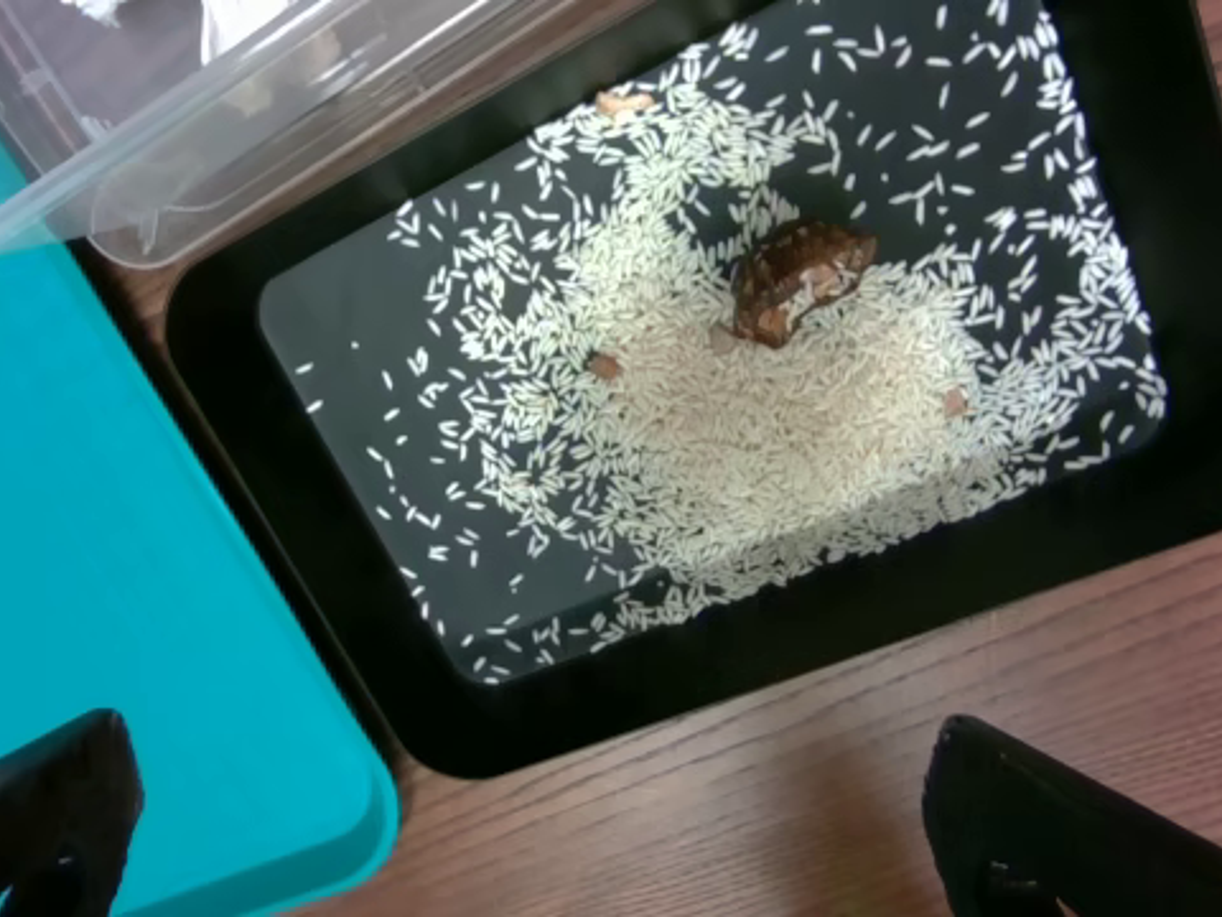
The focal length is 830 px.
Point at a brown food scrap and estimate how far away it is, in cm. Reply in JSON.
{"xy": [815, 255], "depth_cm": 22.3}
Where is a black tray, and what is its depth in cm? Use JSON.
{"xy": [1177, 492], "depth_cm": 23.7}
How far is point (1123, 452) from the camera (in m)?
0.253
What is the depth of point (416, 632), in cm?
30.3
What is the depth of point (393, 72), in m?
0.243
